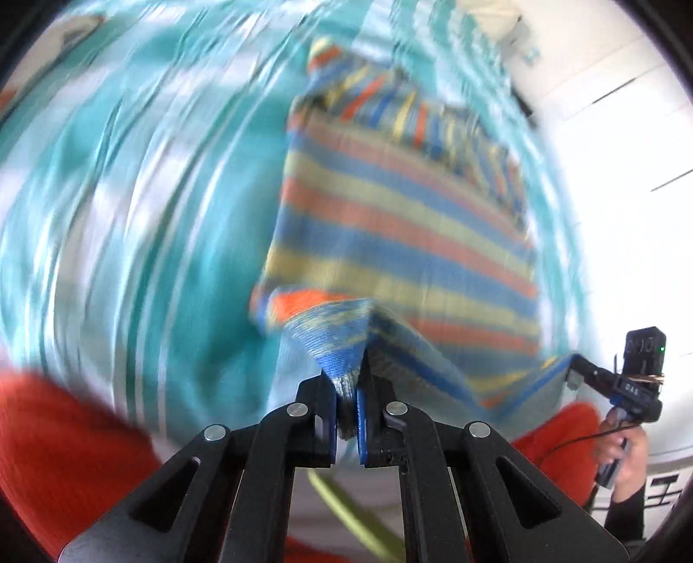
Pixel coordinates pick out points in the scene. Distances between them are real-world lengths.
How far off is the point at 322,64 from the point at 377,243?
24.5 cm

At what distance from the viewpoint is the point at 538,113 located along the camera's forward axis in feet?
4.166

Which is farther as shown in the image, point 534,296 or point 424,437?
point 534,296

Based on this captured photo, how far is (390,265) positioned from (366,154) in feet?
0.358

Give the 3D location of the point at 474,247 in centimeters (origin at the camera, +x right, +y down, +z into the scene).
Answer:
(14.1, -4.3, 26.2)

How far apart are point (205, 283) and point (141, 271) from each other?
1.69 inches

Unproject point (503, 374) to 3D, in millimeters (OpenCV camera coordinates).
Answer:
(176, 96, 244)

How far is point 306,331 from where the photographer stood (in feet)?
0.353

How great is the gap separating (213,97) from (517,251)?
0.403 m

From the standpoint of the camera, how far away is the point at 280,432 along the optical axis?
0.213 feet

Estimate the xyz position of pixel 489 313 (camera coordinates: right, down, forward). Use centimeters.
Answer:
(15.4, 2.7, 24.9)

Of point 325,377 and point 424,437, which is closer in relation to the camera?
point 424,437

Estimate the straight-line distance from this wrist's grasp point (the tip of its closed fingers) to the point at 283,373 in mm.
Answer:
43

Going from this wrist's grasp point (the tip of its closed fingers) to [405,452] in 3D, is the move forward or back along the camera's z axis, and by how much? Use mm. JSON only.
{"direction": "back", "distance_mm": 72}

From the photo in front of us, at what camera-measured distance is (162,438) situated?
0.115 m

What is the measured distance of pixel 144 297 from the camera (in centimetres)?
12.4

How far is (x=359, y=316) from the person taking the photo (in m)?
0.114

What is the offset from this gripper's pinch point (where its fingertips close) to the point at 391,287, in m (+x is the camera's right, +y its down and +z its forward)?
(0.037, -0.035, 0.070)

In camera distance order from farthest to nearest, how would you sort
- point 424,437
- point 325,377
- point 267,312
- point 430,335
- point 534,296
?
point 534,296
point 430,335
point 267,312
point 325,377
point 424,437

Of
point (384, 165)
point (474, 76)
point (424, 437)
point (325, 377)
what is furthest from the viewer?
point (474, 76)

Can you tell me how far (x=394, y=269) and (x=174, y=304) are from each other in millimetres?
158

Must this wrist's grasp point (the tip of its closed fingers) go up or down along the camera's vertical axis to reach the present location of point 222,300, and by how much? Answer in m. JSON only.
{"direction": "up", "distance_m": 0.027}

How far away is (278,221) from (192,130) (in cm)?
10.9

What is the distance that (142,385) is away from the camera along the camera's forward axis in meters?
0.116

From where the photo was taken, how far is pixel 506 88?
792 millimetres

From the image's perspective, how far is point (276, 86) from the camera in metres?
0.204
